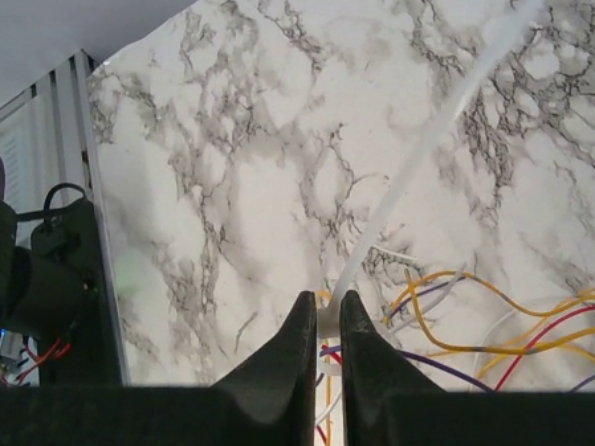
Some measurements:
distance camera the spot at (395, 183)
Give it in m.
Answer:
About 0.349 m.
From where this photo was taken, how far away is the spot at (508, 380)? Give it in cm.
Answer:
About 27.0 cm.
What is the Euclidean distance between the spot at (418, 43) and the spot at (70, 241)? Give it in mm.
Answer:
About 332 mm.
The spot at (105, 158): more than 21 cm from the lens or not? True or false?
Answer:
True.
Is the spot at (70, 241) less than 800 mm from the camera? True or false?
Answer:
True.
